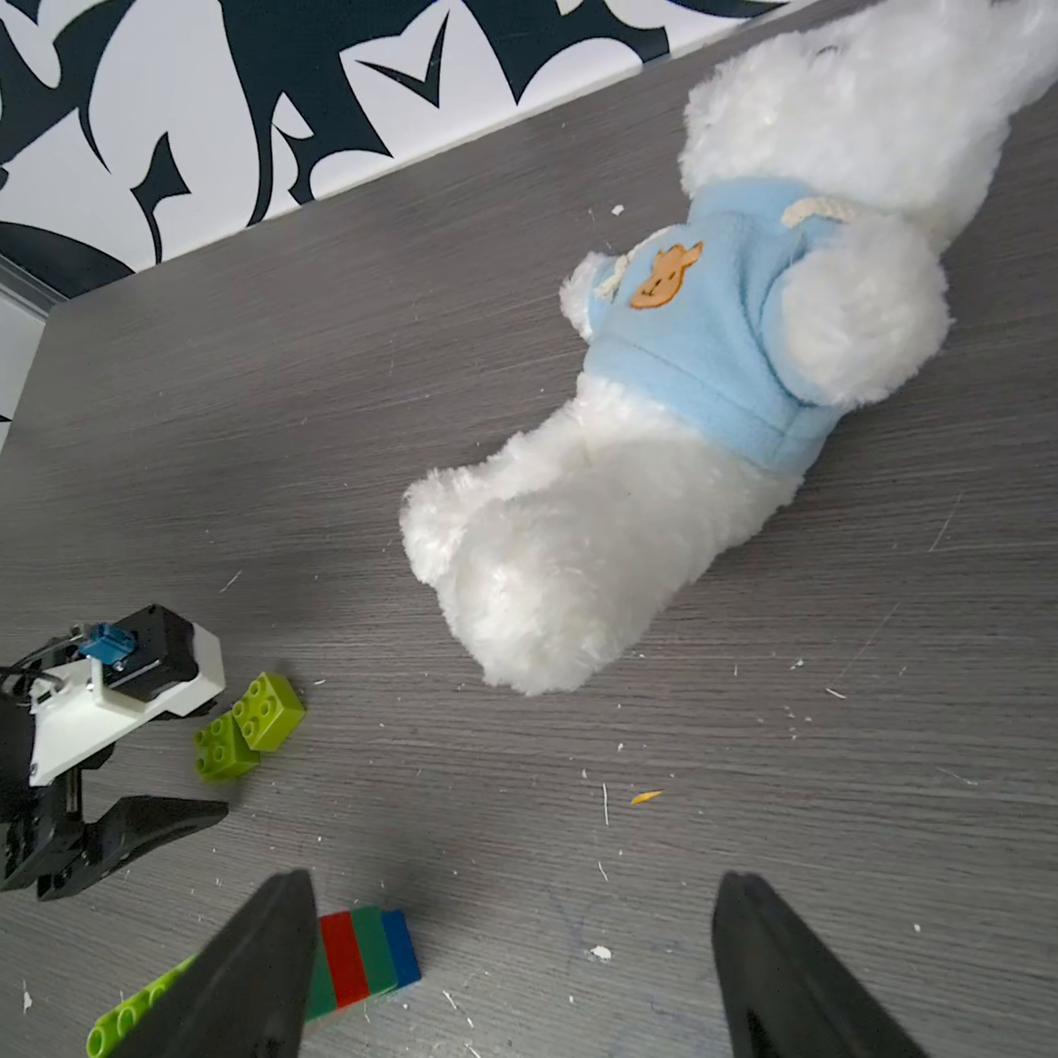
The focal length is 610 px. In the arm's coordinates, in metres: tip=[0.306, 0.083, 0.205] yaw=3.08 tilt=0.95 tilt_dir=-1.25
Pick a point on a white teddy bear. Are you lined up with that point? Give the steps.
White teddy bear: pixel (773, 302)
Spot straight below the gripper: (746, 859)
Gap right in the image: about 0.047 m
Gap up in the image: about 0.161 m
Image right, in the arm's axes = (cos(yaw), sin(yaw)) = (cos(3.08), sin(3.08)) = (-0.998, 0.062)
Image up, in the arm's axes = (-sin(yaw), cos(yaw)) = (-0.062, -0.998)
Move = gap right * image right + gap up * image up = 0.047 * (-0.998, 0.062) + 0.161 * (-0.062, -0.998) = (-0.057, -0.158) m
New position = tip + move = (0.306, 0.083) + (-0.057, -0.158) = (0.249, -0.075) m
Distance to move = sqrt((-0.057)^2 + (-0.158)^2) = 0.168 m
Lined up (within 0.02 m)? 0.168 >= 0.02, so no
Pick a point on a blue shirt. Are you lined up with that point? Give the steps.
Blue shirt: pixel (688, 325)
Spot straight below the gripper: (746, 859)
Gap right in the image: about 0.016 m, after correcting for the viewing angle (in raw pixels, the point is left of the landing spot)
Gap up in the image: about 0.176 m
Image right, in the arm's axes = (cos(yaw), sin(yaw)) = (cos(3.08), sin(3.08)) = (-0.998, 0.062)
Image up, in the arm's axes = (-sin(yaw), cos(yaw)) = (-0.062, -0.998)
Move = gap right * image right + gap up * image up = 0.016 * (-0.998, 0.062) + 0.176 * (-0.062, -0.998) = (-0.027, -0.175) m
New position = tip + move = (0.306, 0.083) + (-0.027, -0.175) = (0.279, -0.092) m
Distance to move = sqrt((-0.027)^2 + (-0.175)^2) = 0.177 m
Lined up (within 0.02 m)? 0.177 >= 0.02, so no
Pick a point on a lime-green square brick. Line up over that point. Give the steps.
Lime-green square brick: pixel (268, 714)
Spot straight below the gripper: (746, 859)
Gap right in the image: about -0.274 m
Gap up in the image: about 0.069 m
Image right, in the arm's axes = (cos(yaw), sin(yaw)) = (cos(3.08), sin(3.08)) = (-0.998, 0.062)
Image up, in the arm's axes = (-sin(yaw), cos(yaw)) = (-0.062, -0.998)
Move = gap right * image right + gap up * image up = -0.274 * (-0.998, 0.062) + 0.069 * (-0.062, -0.998) = (0.269, -0.086) m
New position = tip + move = (0.306, 0.083) + (0.269, -0.086) = (0.575, -0.003) m
Distance to move = sqrt(0.269^2 + (-0.086)^2) = 0.282 m
Already lined up (within 0.02 m)? 0.282 >= 0.02, so no
